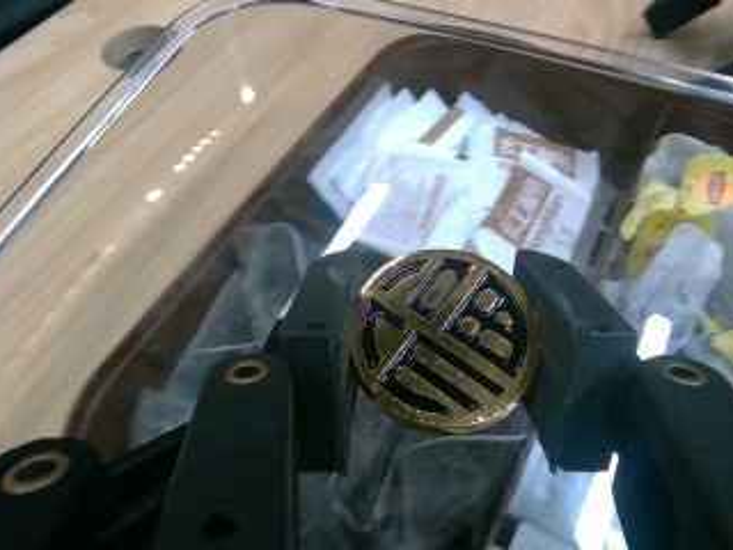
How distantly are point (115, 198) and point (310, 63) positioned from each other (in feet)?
0.489

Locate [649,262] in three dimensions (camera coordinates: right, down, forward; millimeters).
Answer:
(101, -4, 173)

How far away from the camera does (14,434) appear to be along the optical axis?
8.57 inches

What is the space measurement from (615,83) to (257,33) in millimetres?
245

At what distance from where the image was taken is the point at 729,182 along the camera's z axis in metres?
0.199

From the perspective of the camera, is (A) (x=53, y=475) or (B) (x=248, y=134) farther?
(B) (x=248, y=134)

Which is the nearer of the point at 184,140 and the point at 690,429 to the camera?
the point at 690,429

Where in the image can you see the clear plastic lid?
(134,182)

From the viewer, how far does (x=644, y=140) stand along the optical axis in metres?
0.222

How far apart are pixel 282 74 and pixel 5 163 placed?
0.569 feet

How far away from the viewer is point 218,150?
0.969 feet

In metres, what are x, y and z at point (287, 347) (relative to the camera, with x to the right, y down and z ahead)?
(-0.012, 0.011, 0.074)

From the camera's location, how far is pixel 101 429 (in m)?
0.155

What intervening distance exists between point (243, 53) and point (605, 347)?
334 mm

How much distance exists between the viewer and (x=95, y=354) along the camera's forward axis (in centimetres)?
23.4

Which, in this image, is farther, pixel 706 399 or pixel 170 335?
pixel 170 335

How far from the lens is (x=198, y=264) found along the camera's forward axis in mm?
178

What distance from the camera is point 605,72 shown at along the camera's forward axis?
0.707 feet
